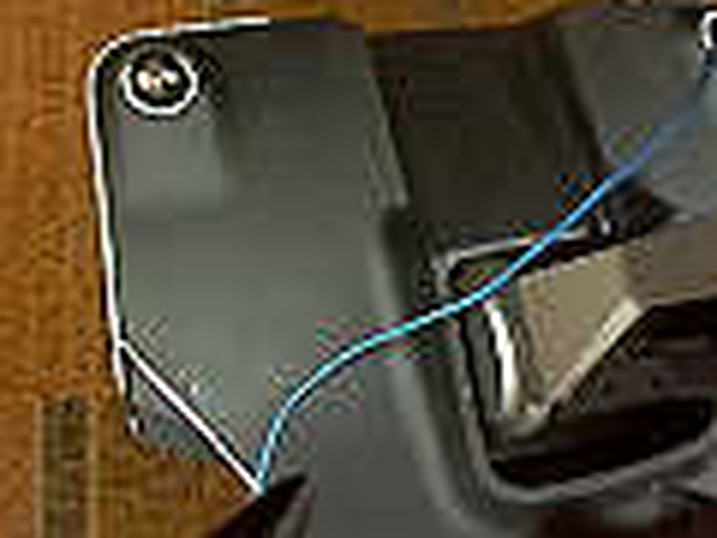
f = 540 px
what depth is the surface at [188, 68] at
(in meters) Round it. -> About 0.42m.
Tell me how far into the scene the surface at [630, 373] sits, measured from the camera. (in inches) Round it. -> Close to 11in.
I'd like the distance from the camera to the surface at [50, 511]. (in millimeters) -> About 629mm.
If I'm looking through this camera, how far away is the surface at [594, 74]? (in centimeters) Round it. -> Somewhere near 49cm.
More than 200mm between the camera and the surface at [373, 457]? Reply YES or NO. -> YES
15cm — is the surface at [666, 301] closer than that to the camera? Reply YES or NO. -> NO
